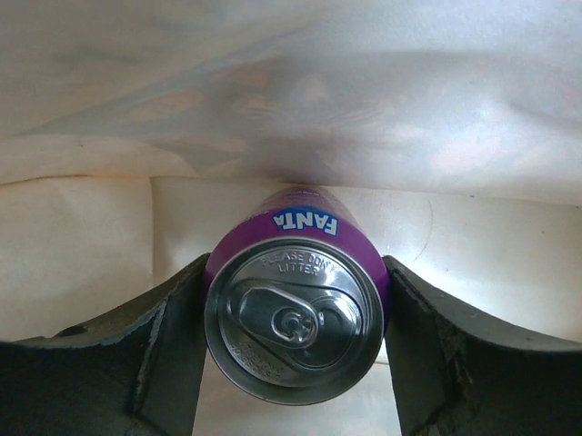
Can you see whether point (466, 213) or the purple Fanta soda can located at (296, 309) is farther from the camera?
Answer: Point (466, 213).
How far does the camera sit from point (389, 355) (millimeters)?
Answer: 122 millimeters.
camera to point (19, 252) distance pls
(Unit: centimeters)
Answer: 22.9 centimeters.
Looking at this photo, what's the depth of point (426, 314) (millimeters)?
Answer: 87 millimeters.
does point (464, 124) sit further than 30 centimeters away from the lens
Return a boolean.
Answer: False
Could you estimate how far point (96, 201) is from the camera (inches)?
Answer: 8.6 inches.
